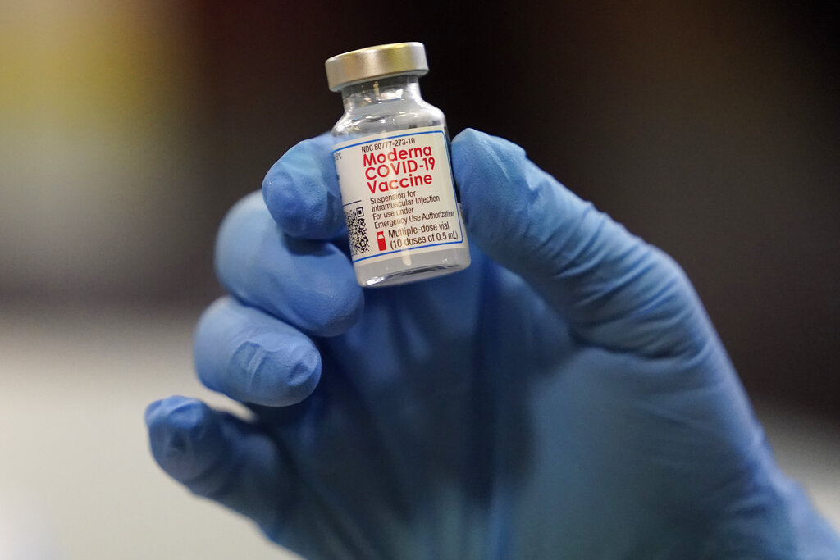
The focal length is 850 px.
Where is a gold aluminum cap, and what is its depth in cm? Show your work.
Location: (376, 64)
Edge pixels: (326, 73), (425, 55)
Size in the image = √((425 − 326)² + (73 − 55)²) = 101 px
Physical size ≈ 2.0 cm
Distance from the camera = focal length × physical size ÷ size in the image = 850 × 2.0 ÷ 101 = 16.8 cm
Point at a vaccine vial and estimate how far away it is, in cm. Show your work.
Location: (394, 169)
Edge pixels: (372, 47), (414, 280)
Size in the image = √((414 − 372)² + (280 − 47)²) = 237 px
Physical size ≈ 4.7 cm
Distance from the camera = focal length × physical size ÷ size in the image = 850 × 4.7 ÷ 237 = 16.9 cm
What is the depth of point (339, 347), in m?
0.215
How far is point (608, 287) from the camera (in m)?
0.202
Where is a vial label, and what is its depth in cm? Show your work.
Location: (398, 194)
Edge pixels: (386, 134), (410, 252)
Size in the image = √((410 − 386)² + (252 − 134)²) = 120 px
Physical size ≈ 2.4 cm
Distance from the camera = focal length × physical size ÷ size in the image = 850 × 2.4 ÷ 120 = 17.0 cm
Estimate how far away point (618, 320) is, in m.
0.206
